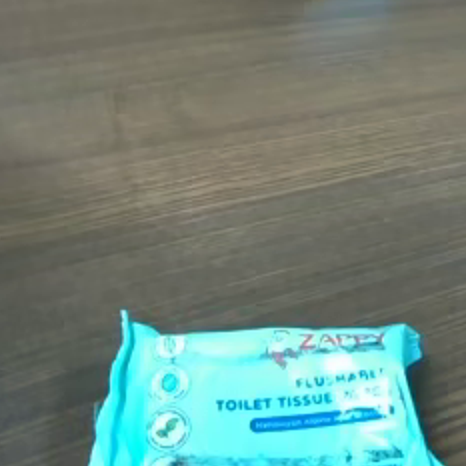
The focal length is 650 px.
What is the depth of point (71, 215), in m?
0.309
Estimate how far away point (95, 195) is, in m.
0.321
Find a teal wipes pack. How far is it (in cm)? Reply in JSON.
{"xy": [261, 421], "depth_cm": 21.9}
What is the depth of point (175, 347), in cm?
23.3
